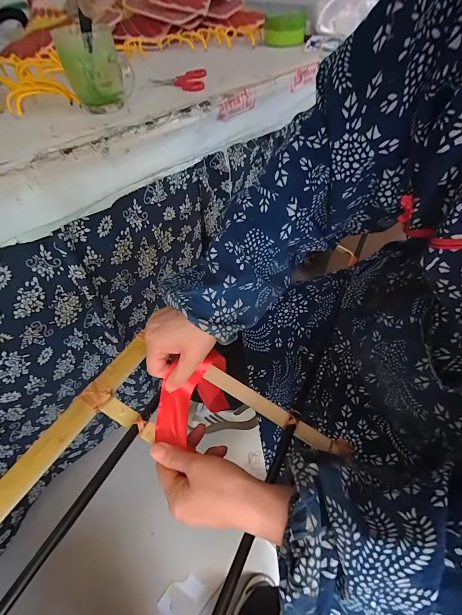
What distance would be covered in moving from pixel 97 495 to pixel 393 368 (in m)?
0.85

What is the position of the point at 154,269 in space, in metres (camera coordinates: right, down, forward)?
(-0.158, -0.079, 0.602)

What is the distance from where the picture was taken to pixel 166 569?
714mm

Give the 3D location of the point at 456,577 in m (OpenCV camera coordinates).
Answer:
(0.141, 0.169, 0.183)

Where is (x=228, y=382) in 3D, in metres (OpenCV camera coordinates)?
(-0.004, 0.096, 0.373)

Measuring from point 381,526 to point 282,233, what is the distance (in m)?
0.26

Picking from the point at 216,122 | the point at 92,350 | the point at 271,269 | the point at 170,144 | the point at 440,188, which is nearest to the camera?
the point at 440,188

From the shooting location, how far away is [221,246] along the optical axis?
0.31m

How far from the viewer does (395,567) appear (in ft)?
0.62

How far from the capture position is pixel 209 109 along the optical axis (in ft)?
1.60

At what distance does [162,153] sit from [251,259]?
0.28 m

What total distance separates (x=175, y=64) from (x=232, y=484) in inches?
38.49

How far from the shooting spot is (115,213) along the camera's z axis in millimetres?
468

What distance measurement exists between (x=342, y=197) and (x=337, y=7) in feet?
2.40

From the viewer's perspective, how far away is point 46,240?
411 millimetres

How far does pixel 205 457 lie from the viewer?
0.28 metres

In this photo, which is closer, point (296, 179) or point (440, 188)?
point (440, 188)

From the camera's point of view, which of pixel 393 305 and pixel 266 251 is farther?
pixel 393 305

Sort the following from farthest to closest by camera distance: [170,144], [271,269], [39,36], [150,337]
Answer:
[39,36] > [170,144] > [271,269] > [150,337]

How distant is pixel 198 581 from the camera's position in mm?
702

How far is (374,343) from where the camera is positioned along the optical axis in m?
0.39

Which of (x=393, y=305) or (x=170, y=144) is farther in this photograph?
(x=170, y=144)

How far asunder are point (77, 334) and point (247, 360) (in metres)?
0.33
